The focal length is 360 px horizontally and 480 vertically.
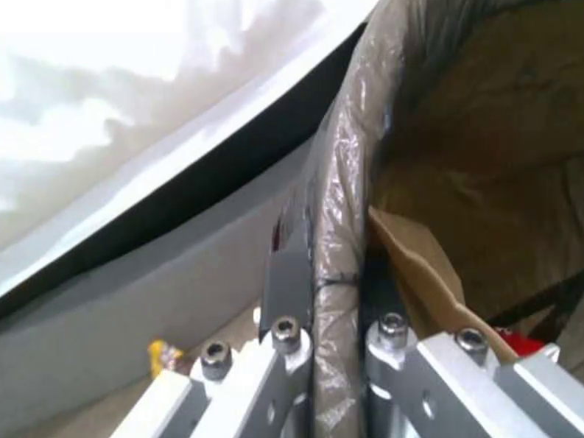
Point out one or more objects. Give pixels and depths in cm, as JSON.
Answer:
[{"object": "yellow scrap", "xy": [165, 355], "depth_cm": 55.0}]

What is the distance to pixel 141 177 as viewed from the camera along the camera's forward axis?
428 millimetres

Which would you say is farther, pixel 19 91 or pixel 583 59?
pixel 19 91

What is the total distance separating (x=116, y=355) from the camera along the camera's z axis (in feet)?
1.89

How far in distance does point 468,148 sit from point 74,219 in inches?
16.46

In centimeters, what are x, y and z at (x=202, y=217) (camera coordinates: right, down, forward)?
(-14.4, -0.2, 57.8)

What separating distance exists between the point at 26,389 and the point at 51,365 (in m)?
0.05

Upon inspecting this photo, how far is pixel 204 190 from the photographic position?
0.56 metres

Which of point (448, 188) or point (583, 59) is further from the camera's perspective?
point (448, 188)

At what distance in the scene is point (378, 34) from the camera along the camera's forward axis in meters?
0.12

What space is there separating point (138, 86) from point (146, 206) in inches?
5.49

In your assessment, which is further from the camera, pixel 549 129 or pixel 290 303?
pixel 549 129

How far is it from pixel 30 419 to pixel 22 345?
0.445ft

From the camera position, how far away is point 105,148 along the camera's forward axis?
409mm

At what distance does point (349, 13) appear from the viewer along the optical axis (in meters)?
0.50

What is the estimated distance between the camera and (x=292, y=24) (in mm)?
471

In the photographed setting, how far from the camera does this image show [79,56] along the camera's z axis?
14.77 inches

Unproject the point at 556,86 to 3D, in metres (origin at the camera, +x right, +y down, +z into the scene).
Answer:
(0.137, -0.052, 0.189)
